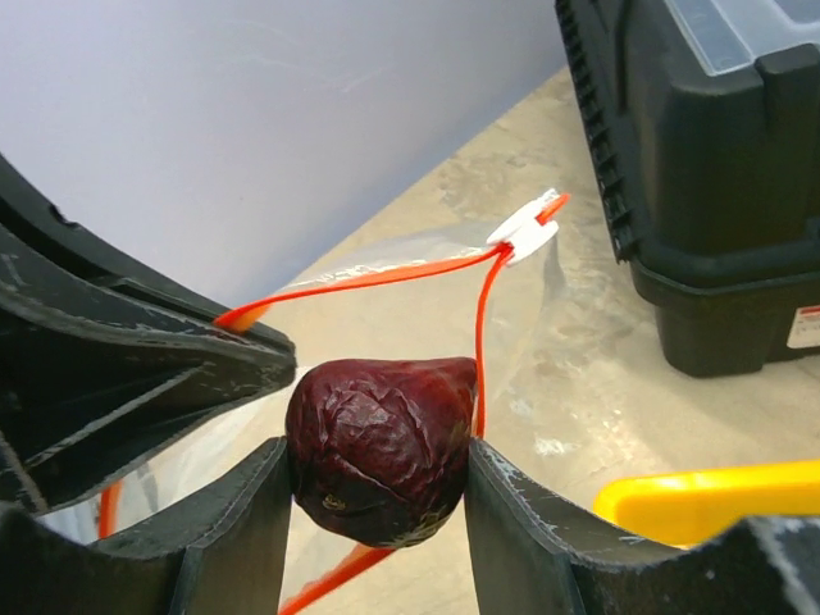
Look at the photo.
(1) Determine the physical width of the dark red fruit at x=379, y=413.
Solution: 4.2 centimeters
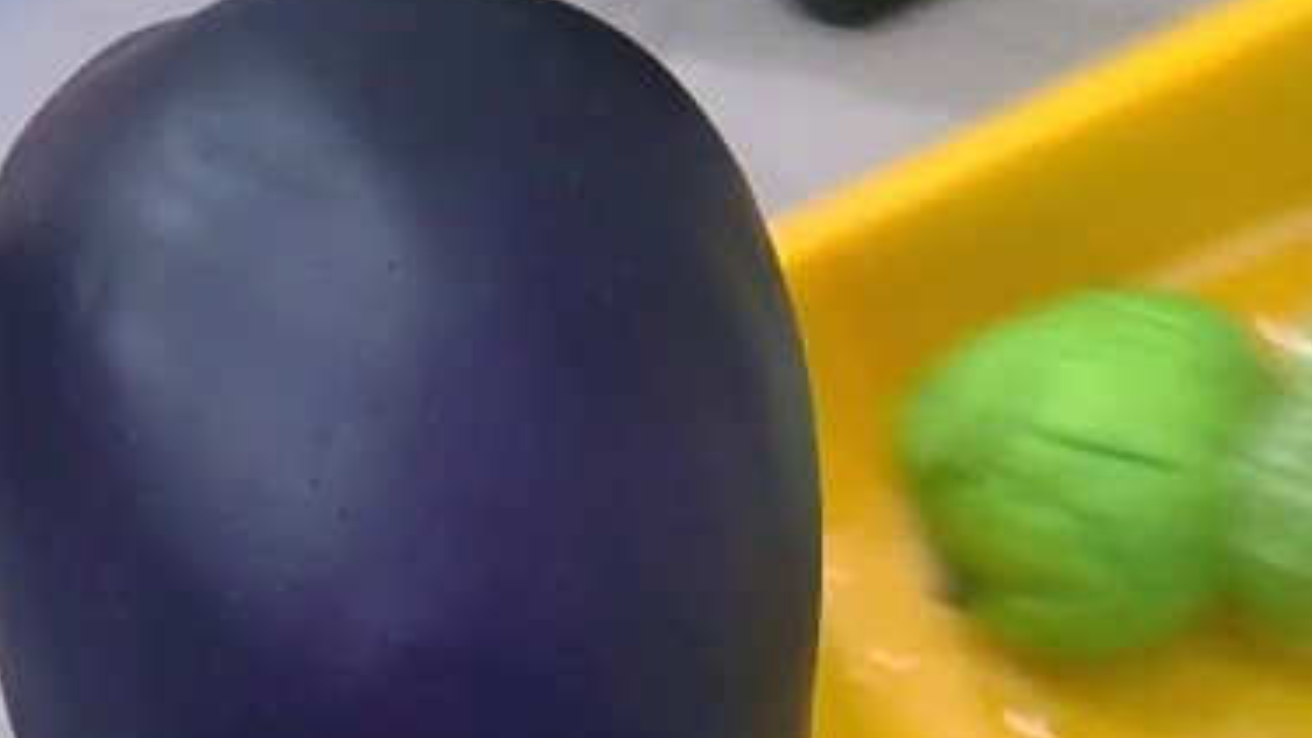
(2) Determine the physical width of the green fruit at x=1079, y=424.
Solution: 5.8 centimeters
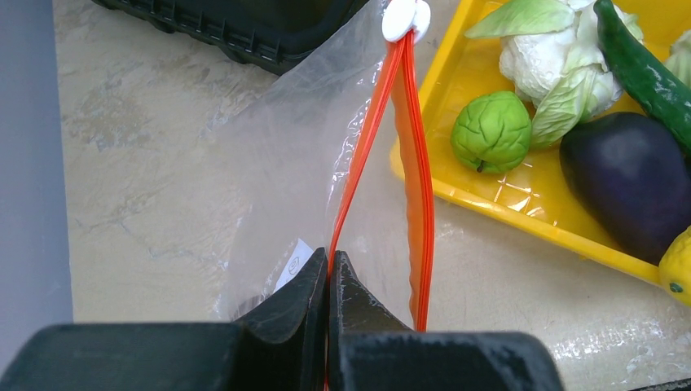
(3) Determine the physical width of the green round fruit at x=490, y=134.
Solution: 6.3 centimeters
